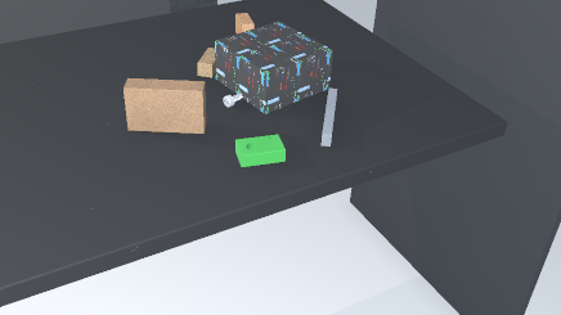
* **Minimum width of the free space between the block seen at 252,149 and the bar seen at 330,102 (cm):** 6.4
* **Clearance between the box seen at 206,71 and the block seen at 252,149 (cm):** 22.2
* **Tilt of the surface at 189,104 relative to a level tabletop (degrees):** 90
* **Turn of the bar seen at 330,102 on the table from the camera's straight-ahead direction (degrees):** 6
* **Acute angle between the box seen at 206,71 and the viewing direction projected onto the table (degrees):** 10
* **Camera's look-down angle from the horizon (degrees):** 36
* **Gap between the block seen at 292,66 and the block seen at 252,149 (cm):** 8.8
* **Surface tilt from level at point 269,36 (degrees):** 0
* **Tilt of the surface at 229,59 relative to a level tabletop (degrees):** 89
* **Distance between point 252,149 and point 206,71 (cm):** 24.1
